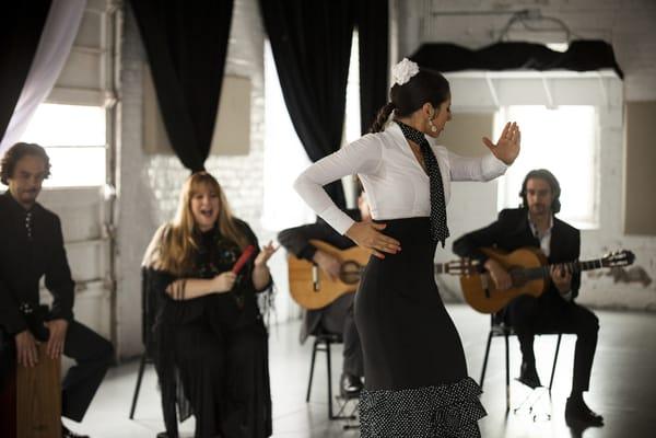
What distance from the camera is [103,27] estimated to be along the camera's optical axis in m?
6.43

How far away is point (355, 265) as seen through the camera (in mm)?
5562

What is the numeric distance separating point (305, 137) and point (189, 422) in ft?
9.57

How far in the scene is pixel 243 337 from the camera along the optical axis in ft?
15.5

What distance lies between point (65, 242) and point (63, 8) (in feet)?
4.33

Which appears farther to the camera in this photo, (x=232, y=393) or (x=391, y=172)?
(x=232, y=393)

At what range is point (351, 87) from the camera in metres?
7.86

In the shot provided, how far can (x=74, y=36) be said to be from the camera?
19.6 feet

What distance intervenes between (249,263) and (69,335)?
849 mm

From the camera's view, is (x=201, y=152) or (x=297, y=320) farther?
(x=297, y=320)

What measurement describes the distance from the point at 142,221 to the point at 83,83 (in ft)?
3.17

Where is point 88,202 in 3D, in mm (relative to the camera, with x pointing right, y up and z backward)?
(-1393, 98, -6410)

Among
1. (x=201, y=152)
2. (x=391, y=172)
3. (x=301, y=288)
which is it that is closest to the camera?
(x=391, y=172)

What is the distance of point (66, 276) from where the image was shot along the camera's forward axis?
4.88m

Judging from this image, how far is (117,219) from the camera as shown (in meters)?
6.59

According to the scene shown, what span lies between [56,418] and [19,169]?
1069 millimetres

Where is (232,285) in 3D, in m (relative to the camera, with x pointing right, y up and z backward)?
(-0.40, -0.28, -4.66)

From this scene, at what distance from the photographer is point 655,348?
18.9 feet

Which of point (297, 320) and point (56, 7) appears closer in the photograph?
point (56, 7)

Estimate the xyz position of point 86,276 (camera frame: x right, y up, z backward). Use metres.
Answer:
(-1.41, -0.34, -6.46)

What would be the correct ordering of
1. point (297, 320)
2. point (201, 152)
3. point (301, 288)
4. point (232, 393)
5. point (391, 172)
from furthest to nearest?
1. point (297, 320)
2. point (201, 152)
3. point (301, 288)
4. point (232, 393)
5. point (391, 172)

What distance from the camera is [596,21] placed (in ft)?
19.1

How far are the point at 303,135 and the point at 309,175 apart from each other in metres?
4.48
